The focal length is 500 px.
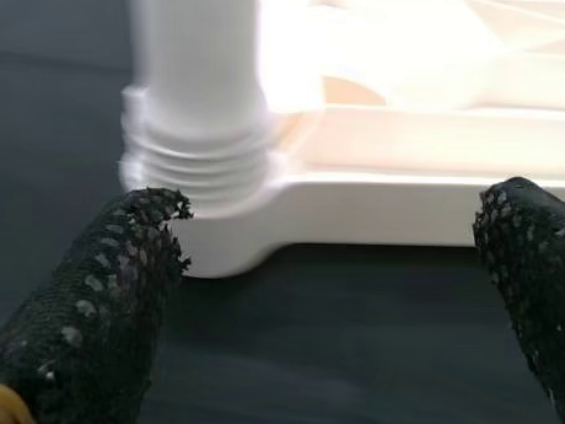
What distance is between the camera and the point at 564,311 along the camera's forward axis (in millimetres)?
73

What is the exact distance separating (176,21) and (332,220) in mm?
94

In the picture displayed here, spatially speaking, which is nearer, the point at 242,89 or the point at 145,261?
the point at 145,261

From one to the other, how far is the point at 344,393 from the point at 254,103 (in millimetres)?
98

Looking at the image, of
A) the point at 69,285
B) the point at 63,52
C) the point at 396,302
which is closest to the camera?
the point at 69,285

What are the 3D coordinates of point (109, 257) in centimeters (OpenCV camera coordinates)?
(-2.4, 0.6, 7.1)

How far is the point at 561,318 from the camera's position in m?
0.07

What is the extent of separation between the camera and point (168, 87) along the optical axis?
0.15 metres

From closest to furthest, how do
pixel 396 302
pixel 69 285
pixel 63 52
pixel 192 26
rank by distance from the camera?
1. pixel 69 285
2. pixel 192 26
3. pixel 396 302
4. pixel 63 52

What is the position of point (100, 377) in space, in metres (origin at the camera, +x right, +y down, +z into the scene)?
(-0.023, 0.020, 0.063)

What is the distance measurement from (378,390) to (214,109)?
0.10 meters

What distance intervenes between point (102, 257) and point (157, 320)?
18 mm

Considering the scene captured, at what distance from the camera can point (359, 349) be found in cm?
17.8

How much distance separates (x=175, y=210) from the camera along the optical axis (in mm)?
97

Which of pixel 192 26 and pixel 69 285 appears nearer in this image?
pixel 69 285

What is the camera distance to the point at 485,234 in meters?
0.10

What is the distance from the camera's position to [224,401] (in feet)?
0.53

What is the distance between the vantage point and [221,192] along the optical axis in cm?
16.3

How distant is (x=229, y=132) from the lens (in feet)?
0.50

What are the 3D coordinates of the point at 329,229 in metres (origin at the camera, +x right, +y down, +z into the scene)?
(0.018, 0.007, 0.195)

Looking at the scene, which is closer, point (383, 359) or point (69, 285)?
point (69, 285)

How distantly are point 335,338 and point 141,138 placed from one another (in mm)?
96

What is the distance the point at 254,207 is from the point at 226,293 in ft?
0.13
